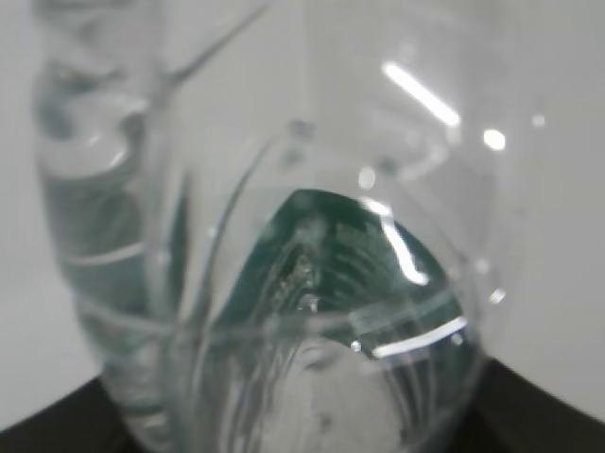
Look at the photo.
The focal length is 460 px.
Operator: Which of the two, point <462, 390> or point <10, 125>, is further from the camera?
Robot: point <10, 125>
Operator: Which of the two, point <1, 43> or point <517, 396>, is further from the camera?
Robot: point <1, 43>
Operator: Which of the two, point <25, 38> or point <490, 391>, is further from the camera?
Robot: point <25, 38>
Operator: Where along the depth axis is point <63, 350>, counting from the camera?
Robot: approx. 11.9 in
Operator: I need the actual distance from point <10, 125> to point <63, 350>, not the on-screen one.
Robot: approx. 5.7 in
